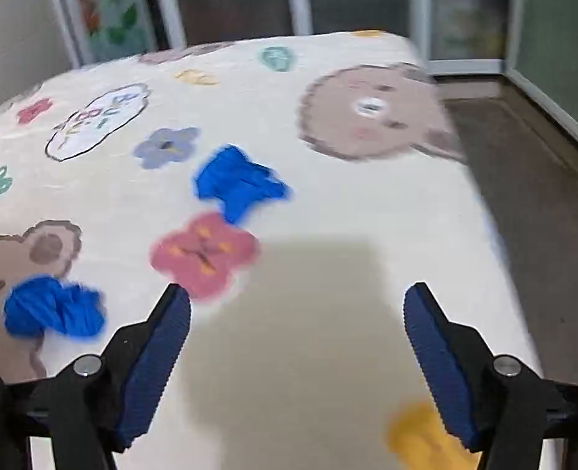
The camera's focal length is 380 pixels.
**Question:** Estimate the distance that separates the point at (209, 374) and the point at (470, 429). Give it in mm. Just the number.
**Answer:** 187

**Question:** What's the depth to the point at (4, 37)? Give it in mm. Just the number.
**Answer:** 1245

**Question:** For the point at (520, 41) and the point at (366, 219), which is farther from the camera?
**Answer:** point at (520, 41)

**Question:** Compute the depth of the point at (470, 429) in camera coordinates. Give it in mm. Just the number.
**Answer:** 64

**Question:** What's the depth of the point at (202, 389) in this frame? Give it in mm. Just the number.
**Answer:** 217

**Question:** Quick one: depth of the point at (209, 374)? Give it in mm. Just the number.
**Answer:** 224

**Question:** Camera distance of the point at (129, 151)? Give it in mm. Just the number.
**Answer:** 418

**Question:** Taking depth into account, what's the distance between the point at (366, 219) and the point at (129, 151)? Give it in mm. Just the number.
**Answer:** 288

